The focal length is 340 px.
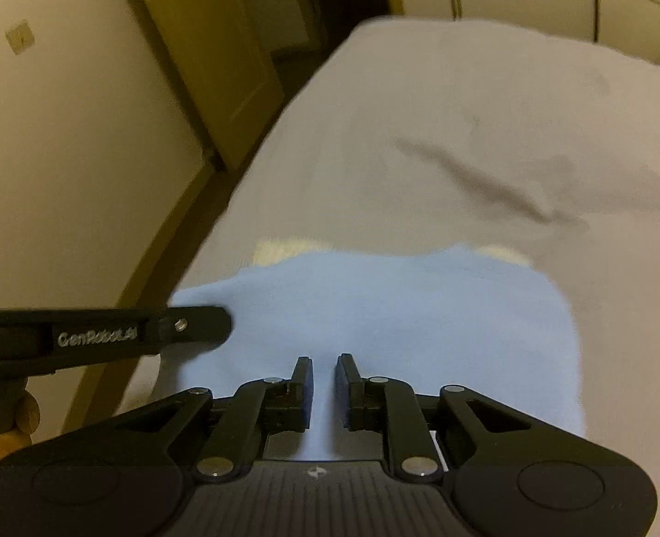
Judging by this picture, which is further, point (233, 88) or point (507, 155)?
point (233, 88)

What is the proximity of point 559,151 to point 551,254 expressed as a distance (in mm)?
142

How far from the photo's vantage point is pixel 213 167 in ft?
5.218

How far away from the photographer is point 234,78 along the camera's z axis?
4.903ft

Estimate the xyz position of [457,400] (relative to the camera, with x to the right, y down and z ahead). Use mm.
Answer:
(35, 35, 85)

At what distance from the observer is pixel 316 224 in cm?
31.6

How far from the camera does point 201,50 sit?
1226 millimetres

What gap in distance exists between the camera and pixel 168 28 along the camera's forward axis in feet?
3.343

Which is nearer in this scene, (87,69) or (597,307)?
(597,307)

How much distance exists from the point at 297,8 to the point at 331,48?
0.461 m

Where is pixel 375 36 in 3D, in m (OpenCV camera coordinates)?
(0.104, -0.528, 0.656)

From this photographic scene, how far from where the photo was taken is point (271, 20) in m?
2.285

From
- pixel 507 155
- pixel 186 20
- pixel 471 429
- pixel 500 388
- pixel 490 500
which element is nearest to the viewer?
pixel 490 500

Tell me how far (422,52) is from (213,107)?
113.3 cm

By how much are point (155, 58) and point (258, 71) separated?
2.269ft

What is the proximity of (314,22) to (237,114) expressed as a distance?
5.026 feet

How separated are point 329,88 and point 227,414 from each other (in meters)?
0.531

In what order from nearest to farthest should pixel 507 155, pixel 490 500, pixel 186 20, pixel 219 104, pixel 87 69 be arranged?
pixel 490 500, pixel 507 155, pixel 87 69, pixel 186 20, pixel 219 104

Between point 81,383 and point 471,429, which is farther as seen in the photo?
point 81,383

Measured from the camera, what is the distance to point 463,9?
1245mm

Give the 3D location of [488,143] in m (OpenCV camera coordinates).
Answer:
(0.168, -0.135, 0.326)

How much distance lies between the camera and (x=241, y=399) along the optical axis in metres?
0.087

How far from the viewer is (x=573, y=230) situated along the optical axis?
0.247m
